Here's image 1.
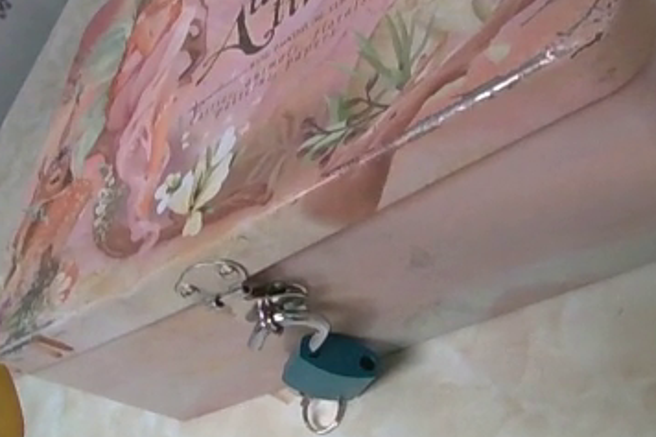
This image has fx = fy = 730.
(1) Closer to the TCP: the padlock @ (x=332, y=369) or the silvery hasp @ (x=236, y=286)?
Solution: The silvery hasp
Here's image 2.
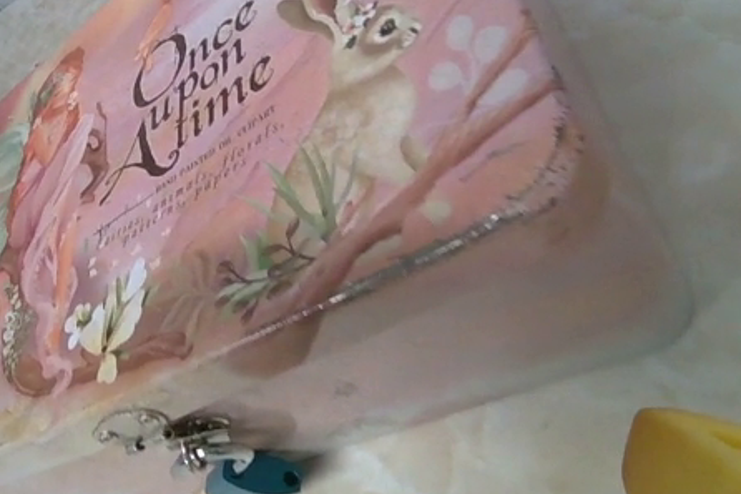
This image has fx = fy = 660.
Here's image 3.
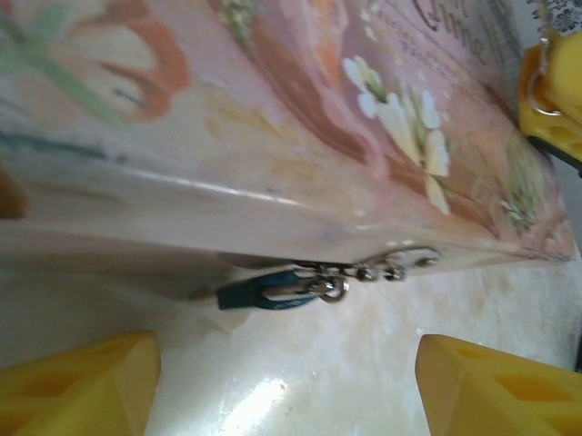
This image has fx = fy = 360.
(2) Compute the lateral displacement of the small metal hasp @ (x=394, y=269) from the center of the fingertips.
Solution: 2.4cm to the right
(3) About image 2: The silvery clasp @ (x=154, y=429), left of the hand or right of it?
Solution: Left
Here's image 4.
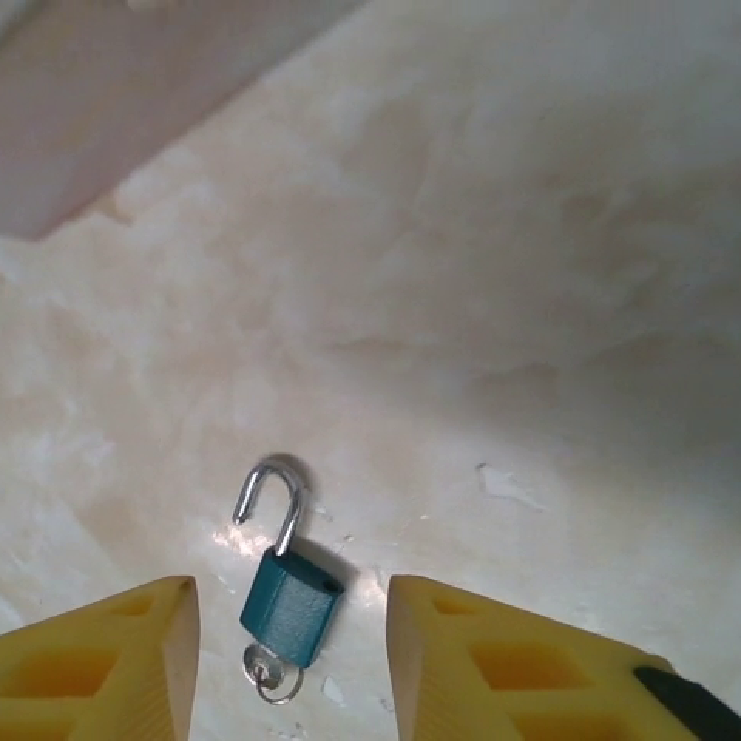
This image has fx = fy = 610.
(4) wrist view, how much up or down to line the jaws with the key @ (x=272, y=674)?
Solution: 8.6cm down
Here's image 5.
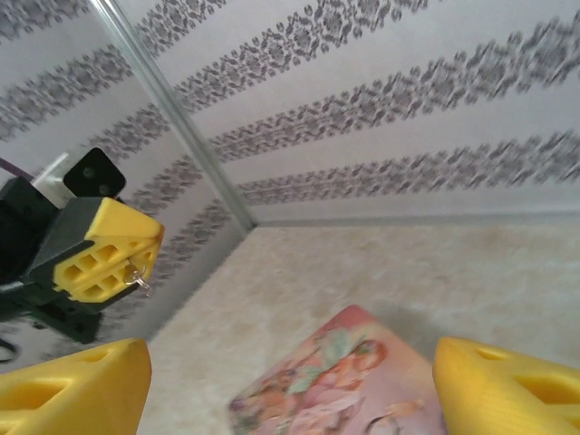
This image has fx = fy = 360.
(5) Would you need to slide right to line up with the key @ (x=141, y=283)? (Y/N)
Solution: N
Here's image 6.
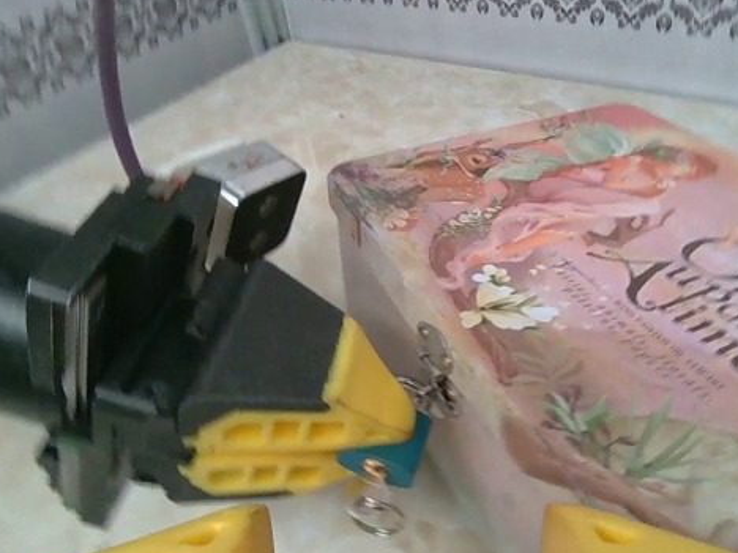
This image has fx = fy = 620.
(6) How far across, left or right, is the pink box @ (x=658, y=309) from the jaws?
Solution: 8.2cm to the right
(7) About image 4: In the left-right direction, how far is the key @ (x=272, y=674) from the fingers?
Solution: 0.5cm to the left
